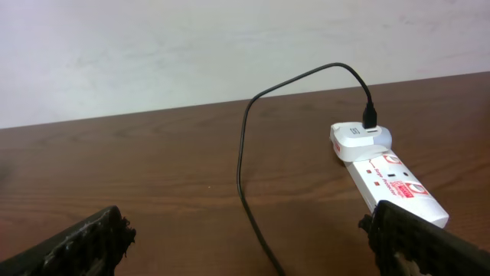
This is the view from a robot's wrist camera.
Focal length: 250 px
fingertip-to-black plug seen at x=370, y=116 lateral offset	right 169 millimetres
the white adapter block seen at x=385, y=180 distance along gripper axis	178 millimetres
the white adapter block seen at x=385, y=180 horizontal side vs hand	right
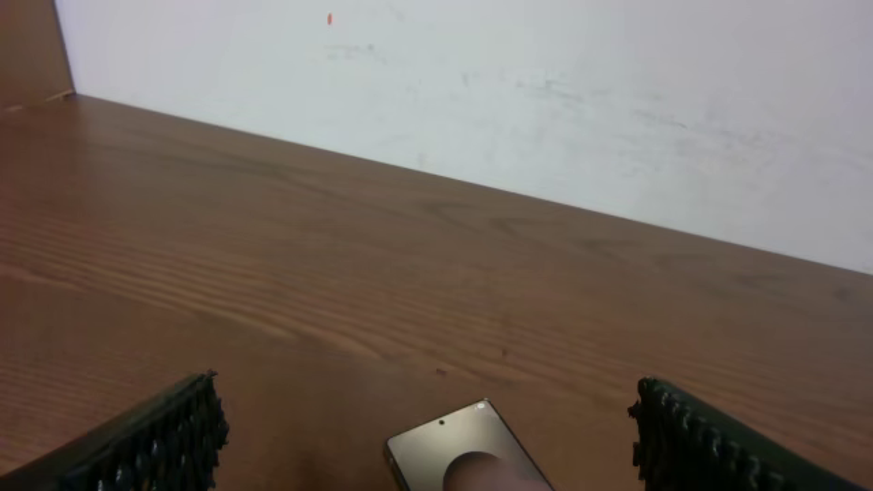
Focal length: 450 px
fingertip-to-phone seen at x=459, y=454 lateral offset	right 12 millimetres
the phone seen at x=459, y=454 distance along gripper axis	107 millimetres
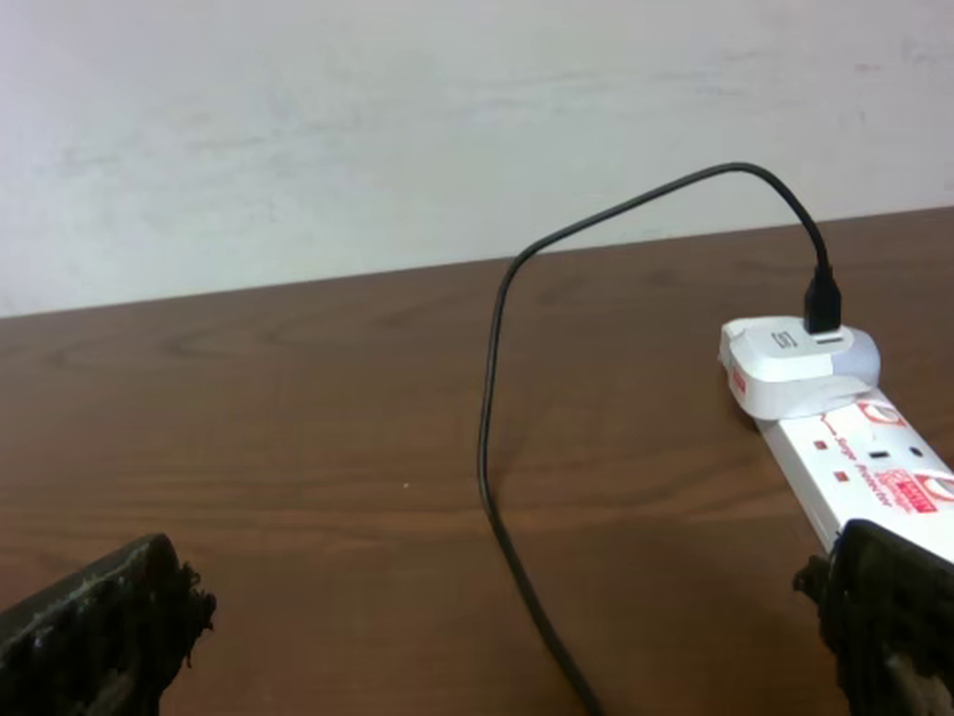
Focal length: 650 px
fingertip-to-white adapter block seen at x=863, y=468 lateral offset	right 170 millimetres
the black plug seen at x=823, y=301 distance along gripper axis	242 millimetres
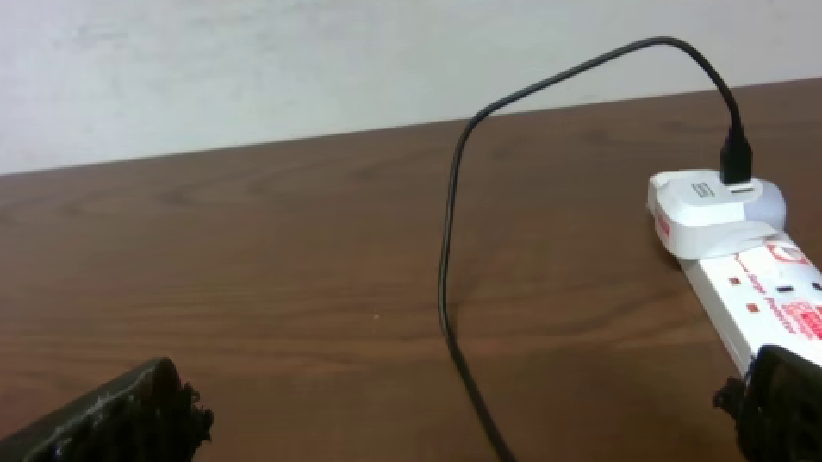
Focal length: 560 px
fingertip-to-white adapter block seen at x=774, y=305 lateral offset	right 168 millimetres
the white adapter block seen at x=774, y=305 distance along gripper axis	174 millimetres
